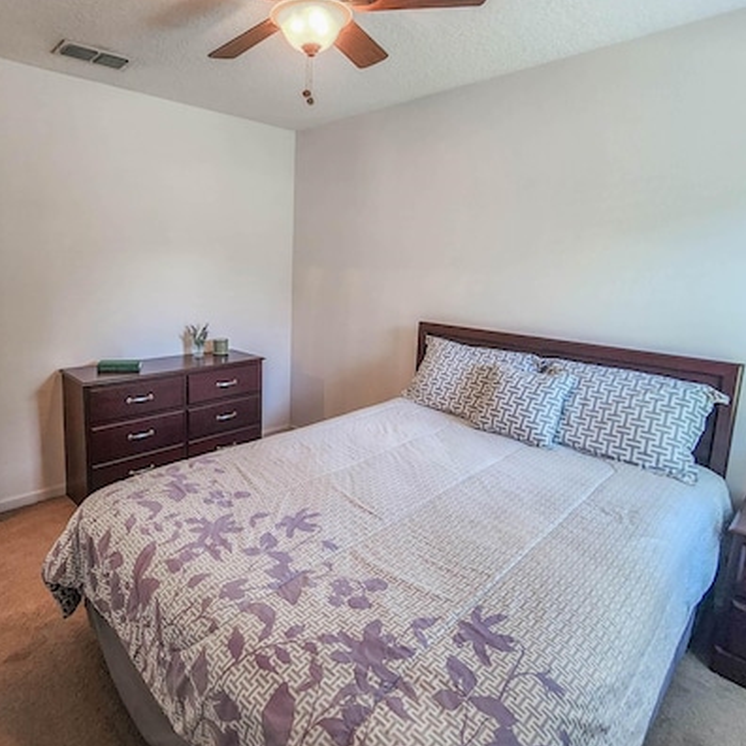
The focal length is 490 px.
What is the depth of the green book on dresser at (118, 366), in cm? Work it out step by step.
Edges: (96, 367), (141, 366)
Real size ≈ 27.2 cm
Size in pixels = √((141 − 96)² + (367 − 366)²) = 45 px
Depth = focal length × real size ÷ size in pixels = 490 × 27.2 ÷ 45 = 296.2 cm
